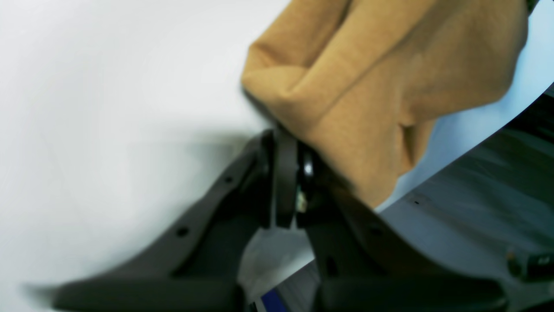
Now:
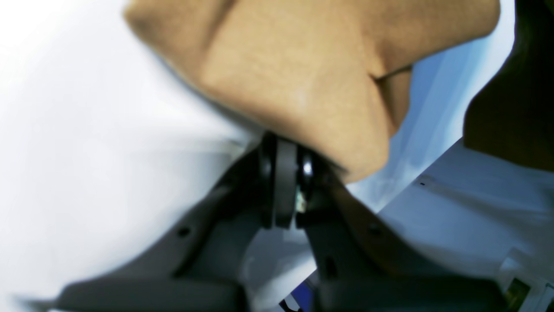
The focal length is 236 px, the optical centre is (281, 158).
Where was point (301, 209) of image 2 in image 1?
on the gripper
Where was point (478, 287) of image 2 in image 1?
on the gripper
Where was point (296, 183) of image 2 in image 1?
on the gripper
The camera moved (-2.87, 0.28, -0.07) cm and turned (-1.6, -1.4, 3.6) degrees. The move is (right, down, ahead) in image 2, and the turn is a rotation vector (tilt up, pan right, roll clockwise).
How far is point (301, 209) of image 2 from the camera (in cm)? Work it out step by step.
Same point in image 1: it moves with the camera, so can't triangulate
Depth ≈ 10.0 cm
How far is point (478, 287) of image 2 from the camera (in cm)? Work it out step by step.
Same point in image 1: it moves with the camera, so can't triangulate
Depth ≈ 4.1 cm
